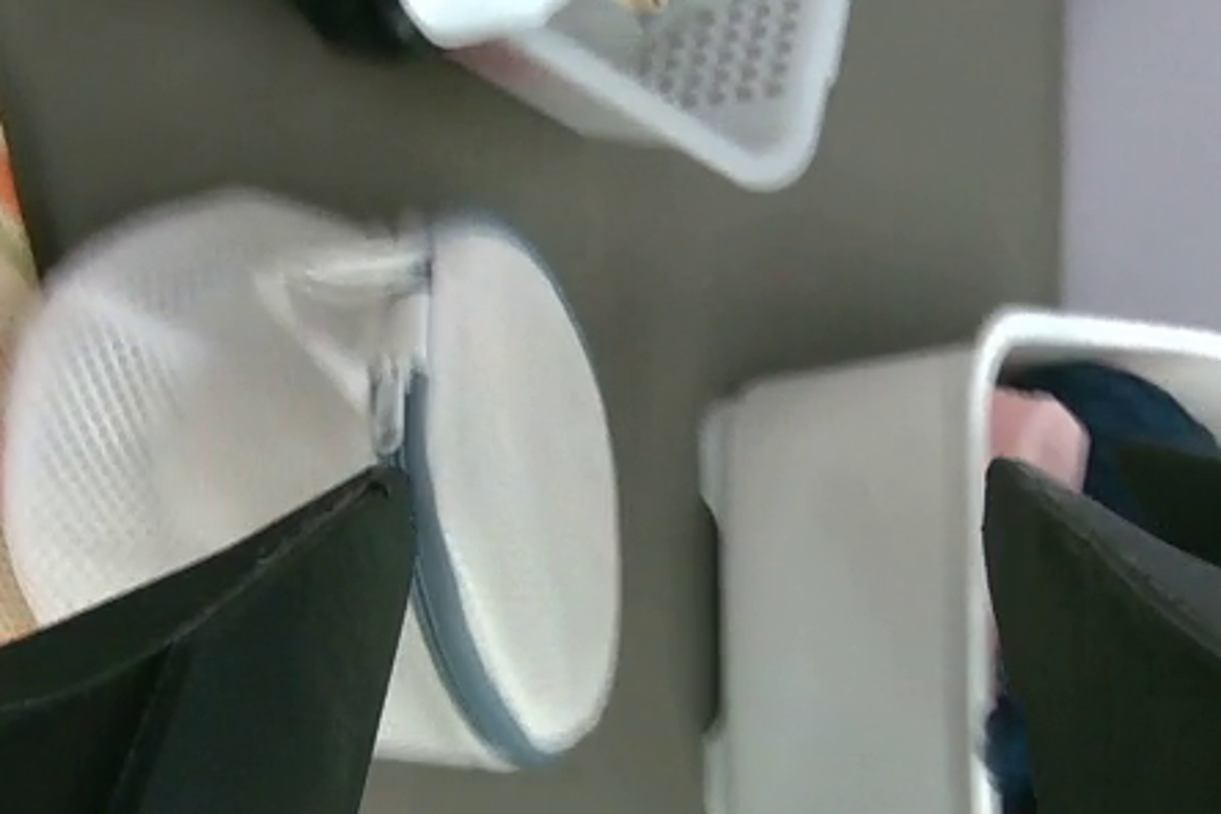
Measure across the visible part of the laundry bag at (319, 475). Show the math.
Physical size ≈ 18.0 cm
Opposite edges: (6, 439), (613, 509)
Size in the image = √((613 − 6)² + (509 − 439)²) = 611 px
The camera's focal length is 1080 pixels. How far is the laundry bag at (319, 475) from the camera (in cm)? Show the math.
Distance = focal length × physical size / size in the image = 1080 × 18.0 / 611 = 31.8 cm
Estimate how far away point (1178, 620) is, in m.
0.090
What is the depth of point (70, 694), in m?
0.072
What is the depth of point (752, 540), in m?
0.501
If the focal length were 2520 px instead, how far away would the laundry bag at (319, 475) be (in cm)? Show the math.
Distance = focal length × physical size / size in the image = 2520 × 18.0 / 611 = 74.2 cm
